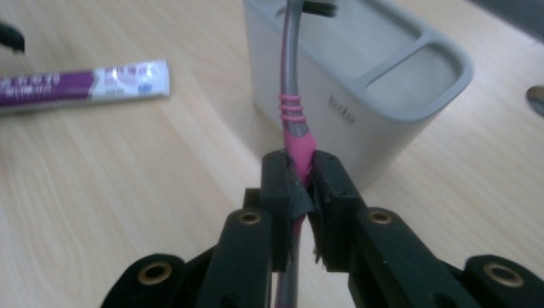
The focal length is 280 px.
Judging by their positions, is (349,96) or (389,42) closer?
(349,96)

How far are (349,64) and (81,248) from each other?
0.853 feet

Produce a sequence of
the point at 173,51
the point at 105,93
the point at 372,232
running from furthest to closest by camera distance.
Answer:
the point at 173,51 → the point at 105,93 → the point at 372,232

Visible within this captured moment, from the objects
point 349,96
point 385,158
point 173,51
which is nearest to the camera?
point 349,96

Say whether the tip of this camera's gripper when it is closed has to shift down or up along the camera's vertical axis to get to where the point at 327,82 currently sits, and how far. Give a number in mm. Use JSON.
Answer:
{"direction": "up", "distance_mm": 47}

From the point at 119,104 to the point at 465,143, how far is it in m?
0.341

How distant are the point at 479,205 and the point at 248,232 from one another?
0.256m

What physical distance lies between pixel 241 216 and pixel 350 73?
0.198 meters

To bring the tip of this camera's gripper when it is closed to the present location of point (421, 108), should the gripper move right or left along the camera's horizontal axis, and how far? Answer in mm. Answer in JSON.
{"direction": "right", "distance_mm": 69}

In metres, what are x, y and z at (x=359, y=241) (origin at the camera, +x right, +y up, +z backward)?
(0.022, -0.022, -0.069)

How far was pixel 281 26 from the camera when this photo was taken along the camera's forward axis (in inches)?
6.60

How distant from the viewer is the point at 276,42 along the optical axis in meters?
0.179

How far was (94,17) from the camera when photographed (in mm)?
336

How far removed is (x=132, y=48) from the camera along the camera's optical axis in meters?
0.314

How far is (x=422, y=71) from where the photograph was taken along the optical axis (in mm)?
184

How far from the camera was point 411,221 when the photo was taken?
0.231 metres

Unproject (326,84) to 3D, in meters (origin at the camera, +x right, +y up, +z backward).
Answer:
(0.032, 0.040, -0.162)

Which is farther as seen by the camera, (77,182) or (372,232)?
(77,182)

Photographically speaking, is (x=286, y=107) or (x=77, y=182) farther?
(x=77, y=182)

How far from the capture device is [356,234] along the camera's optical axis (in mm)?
71

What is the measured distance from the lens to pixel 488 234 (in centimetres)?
22.8

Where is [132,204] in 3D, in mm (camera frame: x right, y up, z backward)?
(-115, -42, -231)

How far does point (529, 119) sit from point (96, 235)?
0.420m

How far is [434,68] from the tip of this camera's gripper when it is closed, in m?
0.130

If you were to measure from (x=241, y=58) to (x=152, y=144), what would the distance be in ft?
0.445

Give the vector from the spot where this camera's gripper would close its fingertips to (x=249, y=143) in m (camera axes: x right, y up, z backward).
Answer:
(-0.029, 0.016, -0.148)

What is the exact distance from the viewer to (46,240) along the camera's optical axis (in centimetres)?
21.6
